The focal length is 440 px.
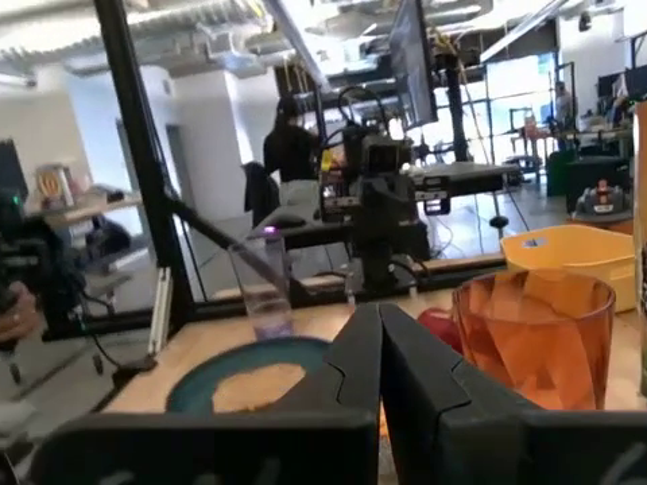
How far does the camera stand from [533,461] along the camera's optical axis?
4.0 centimetres

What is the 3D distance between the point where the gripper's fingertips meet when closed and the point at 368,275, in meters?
0.659

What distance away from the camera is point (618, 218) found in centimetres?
261.2

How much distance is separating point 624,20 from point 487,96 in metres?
1.603

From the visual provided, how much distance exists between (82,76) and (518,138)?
484.2 centimetres

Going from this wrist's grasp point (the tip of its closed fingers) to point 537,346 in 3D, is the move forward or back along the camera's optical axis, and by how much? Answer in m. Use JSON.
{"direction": "forward", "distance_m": 0.114}

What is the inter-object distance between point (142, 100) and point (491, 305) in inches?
26.20

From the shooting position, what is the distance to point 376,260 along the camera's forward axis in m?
0.749

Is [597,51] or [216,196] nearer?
[597,51]

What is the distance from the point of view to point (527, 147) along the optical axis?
4853mm

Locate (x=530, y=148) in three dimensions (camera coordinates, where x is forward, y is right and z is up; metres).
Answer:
(4.826, 2.353, 1.065)

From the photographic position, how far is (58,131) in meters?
4.620

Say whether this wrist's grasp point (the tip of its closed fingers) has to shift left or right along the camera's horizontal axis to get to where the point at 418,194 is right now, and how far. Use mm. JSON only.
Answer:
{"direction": "right", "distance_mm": 120}

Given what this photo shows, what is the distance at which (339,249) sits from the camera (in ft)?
4.070

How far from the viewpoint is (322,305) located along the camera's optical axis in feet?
2.550

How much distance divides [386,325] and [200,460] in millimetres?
61

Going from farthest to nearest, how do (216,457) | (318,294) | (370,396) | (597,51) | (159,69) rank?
(159,69) → (597,51) → (318,294) → (370,396) → (216,457)

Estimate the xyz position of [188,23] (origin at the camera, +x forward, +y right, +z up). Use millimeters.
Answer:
(4626, -1422, 2310)

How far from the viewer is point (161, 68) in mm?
5707

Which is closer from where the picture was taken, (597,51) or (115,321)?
(115,321)

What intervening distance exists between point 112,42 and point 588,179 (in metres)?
4.578

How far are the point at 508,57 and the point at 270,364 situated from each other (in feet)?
17.962

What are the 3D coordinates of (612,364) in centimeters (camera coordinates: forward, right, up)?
(44.3, 30.6, -12.9)

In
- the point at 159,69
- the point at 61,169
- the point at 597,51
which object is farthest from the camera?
the point at 159,69

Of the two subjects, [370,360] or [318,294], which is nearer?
[370,360]

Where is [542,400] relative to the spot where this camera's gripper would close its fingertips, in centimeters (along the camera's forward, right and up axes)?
(12.0, 10.3, -6.6)

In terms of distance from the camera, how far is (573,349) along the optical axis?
0.719 feet
